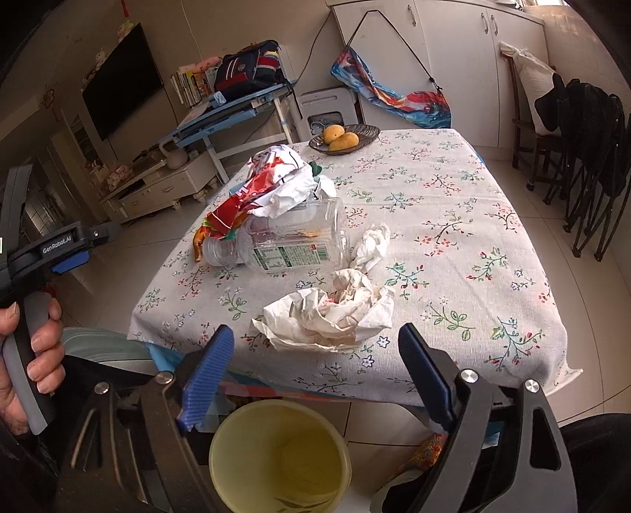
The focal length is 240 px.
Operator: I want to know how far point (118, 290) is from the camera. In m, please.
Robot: Roughly 0.949 m
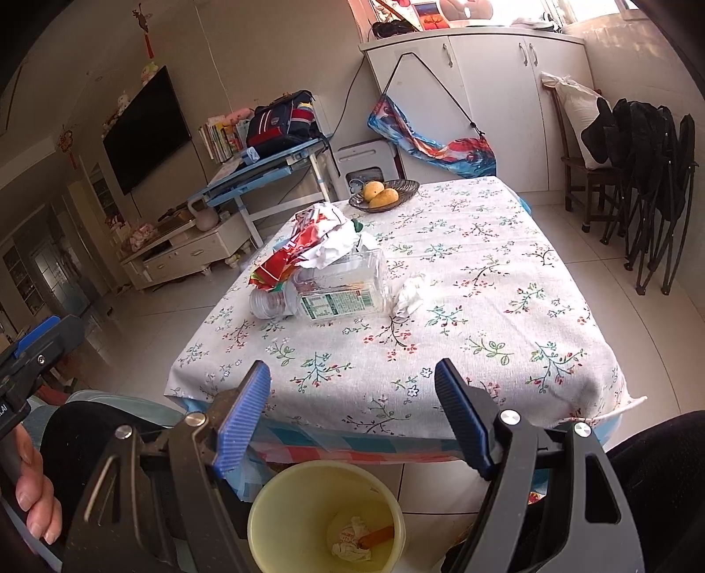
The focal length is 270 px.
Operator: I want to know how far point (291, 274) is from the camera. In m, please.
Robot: Roughly 0.289 m
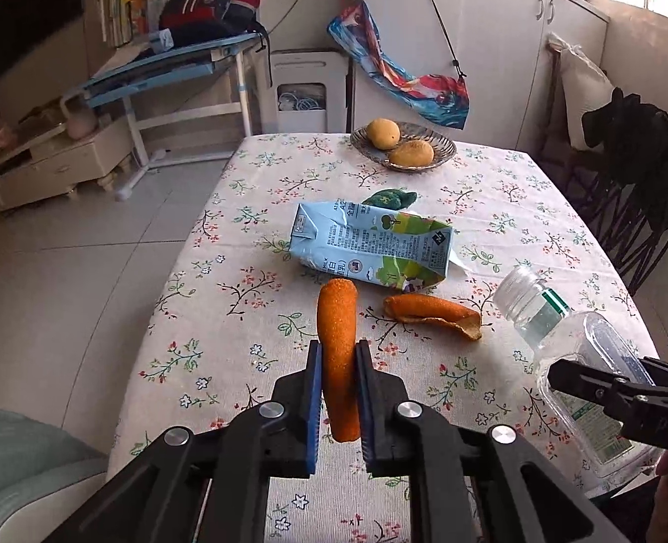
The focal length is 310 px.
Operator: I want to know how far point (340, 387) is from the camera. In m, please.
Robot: Roughly 0.108 m
